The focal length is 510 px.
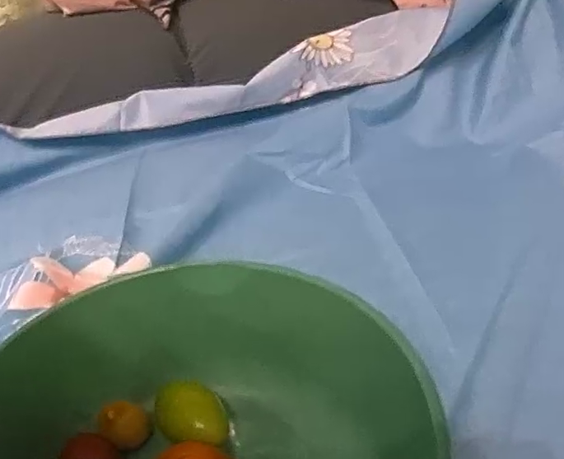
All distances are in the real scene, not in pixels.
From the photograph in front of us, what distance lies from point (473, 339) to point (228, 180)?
236 mm

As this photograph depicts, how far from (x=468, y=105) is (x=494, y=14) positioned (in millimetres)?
119

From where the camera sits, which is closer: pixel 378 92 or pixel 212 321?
pixel 212 321

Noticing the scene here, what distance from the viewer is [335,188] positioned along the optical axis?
1.488ft

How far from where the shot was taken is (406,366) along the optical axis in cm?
17.7

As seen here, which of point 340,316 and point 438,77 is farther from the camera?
point 438,77

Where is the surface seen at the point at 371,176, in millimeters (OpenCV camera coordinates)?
(83, -51, 469)

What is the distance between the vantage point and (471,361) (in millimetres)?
271

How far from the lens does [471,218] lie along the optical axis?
0.407 meters

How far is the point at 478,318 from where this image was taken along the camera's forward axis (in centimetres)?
30.2

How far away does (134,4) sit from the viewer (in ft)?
1.956

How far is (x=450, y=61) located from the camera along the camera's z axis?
54.1 cm

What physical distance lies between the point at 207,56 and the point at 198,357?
44.9 centimetres

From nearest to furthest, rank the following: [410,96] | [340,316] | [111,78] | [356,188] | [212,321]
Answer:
[340,316] → [212,321] → [356,188] → [410,96] → [111,78]

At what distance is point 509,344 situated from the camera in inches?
11.04

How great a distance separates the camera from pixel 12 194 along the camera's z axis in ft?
1.799

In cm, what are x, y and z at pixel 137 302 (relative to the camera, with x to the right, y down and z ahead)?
(-7.1, 3.5, 24.2)

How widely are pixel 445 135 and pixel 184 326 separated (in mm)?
403

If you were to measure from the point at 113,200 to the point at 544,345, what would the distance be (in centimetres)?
38.6

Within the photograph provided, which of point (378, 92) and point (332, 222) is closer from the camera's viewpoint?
point (332, 222)

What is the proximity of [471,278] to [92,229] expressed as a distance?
12.32 inches

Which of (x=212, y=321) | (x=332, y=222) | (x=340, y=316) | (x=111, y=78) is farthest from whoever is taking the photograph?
(x=111, y=78)

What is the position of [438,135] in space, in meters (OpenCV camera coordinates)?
(0.171, -0.109, 0.536)
